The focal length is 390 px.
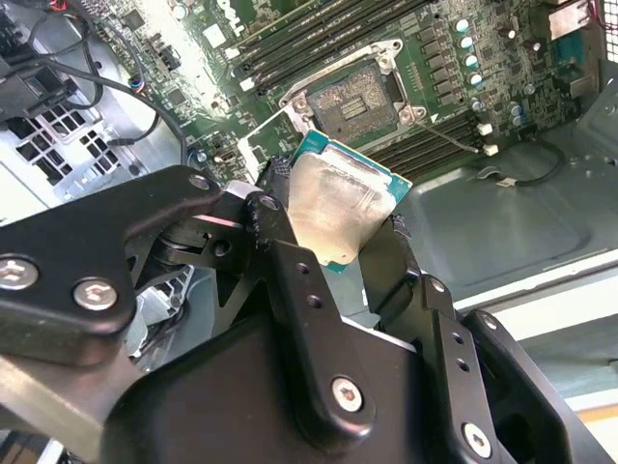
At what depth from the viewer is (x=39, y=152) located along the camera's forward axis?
26.9cm

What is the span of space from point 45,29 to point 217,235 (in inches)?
11.29

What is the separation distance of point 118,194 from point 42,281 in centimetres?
3.0

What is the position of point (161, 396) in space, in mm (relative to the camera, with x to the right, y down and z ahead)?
(-21, 24, 55)

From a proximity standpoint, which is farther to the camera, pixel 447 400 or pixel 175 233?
pixel 175 233

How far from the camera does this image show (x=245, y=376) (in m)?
0.06

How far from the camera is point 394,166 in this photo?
1.095 ft

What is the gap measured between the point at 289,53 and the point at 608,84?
0.22 metres

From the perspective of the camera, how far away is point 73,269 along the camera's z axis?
0.205 ft

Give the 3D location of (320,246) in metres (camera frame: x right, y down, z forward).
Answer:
(0.005, 0.007, 0.157)

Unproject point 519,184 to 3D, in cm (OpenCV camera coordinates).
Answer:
(16.0, -3.5, 28.8)

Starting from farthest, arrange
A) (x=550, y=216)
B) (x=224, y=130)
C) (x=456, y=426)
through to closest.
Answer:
(x=224, y=130), (x=550, y=216), (x=456, y=426)

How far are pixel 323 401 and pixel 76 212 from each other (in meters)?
0.06

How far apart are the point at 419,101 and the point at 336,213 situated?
0.20 meters

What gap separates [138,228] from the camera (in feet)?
0.26

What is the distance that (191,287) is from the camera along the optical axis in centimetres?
40.5

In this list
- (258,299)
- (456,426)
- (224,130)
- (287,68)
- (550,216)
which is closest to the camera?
(456,426)

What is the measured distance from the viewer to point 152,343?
338mm

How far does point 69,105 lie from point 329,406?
0.34m

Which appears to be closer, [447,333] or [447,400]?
[447,400]

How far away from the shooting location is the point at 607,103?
0.787 feet

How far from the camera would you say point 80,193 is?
0.940 ft

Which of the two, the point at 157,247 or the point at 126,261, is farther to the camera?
the point at 157,247
